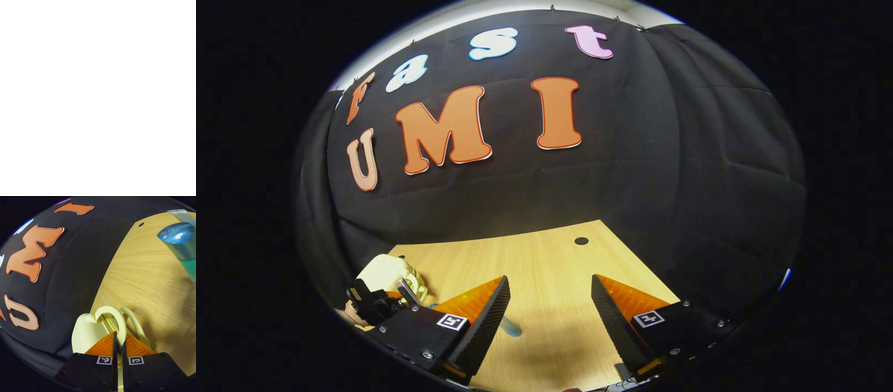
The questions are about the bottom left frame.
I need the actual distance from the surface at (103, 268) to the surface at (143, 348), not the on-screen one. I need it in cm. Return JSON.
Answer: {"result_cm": 55.7}
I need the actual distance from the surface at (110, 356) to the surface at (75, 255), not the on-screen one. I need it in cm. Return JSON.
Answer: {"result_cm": 54.3}
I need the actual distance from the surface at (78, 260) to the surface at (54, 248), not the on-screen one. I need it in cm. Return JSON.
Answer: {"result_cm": 18.7}
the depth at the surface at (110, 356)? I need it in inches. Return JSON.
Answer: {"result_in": 2.6}
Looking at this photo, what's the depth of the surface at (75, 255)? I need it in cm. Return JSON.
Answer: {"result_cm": 46.8}
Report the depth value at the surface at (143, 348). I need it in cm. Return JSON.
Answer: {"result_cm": 6.9}
